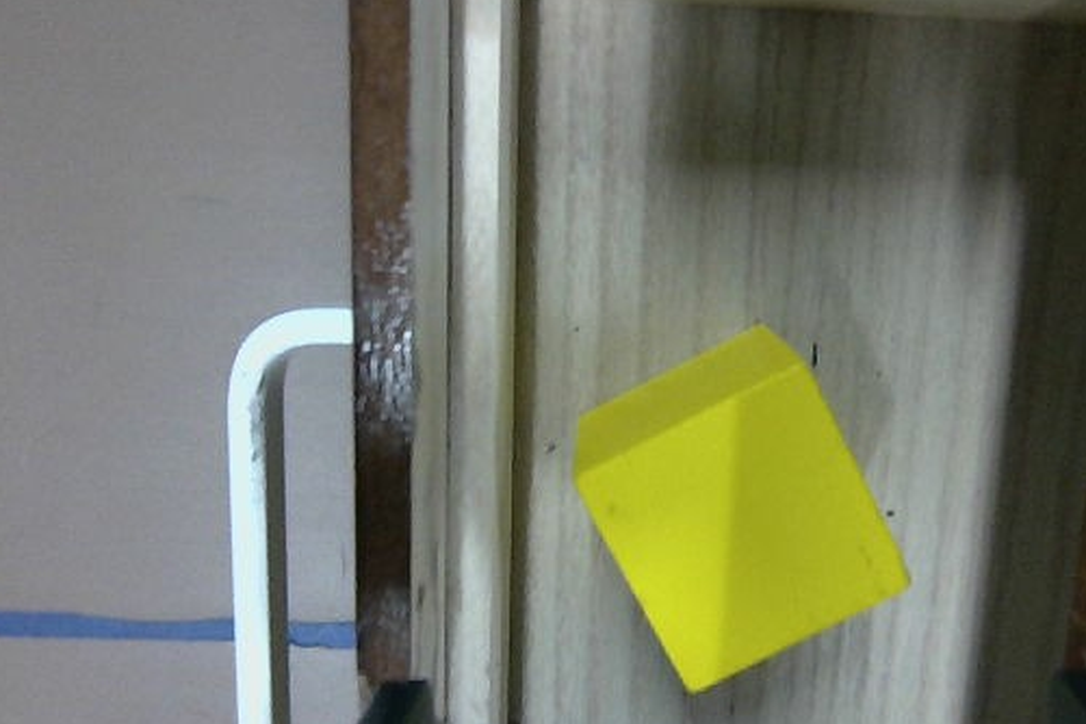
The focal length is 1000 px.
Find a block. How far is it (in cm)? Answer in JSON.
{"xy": [727, 497], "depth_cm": 20.0}
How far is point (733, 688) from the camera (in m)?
0.260
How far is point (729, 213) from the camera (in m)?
0.232
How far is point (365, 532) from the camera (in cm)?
16.3
